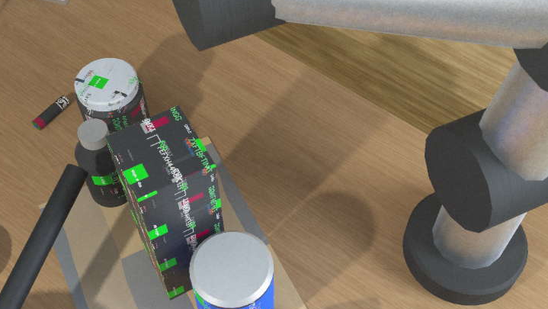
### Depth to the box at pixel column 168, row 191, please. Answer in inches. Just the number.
21

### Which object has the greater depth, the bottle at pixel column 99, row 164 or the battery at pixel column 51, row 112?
battery

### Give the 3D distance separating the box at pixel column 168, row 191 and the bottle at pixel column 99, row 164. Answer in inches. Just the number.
7

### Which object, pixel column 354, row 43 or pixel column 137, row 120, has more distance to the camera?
pixel column 354, row 43

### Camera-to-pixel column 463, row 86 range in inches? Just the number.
38

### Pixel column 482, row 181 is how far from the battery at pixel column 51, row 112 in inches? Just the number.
21

